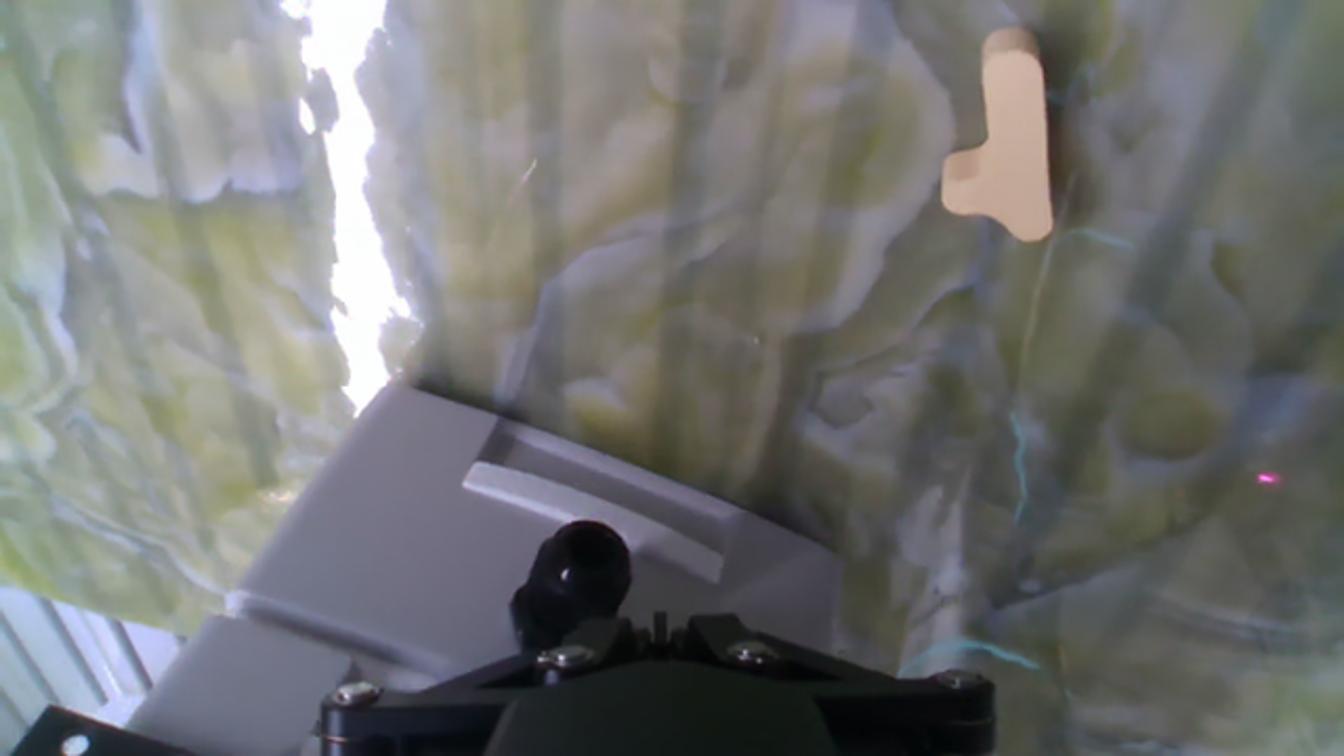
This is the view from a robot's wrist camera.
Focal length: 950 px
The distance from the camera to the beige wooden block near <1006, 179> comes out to 0.220 meters.
